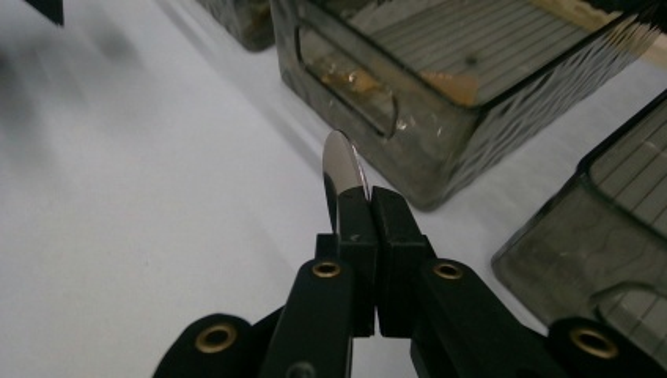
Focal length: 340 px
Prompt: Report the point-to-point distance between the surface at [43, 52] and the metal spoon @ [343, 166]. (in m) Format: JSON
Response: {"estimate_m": 0.306}

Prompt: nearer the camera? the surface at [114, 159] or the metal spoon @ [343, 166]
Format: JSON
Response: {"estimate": "metal spoon @ [343, 166]"}

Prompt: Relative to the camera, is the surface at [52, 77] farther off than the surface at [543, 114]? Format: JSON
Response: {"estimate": true}

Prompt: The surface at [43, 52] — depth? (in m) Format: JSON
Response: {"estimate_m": 0.274}

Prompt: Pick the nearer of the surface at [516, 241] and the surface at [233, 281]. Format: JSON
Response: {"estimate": "surface at [516, 241]"}

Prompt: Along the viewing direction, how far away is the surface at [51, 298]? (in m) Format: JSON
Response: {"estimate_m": 0.163}

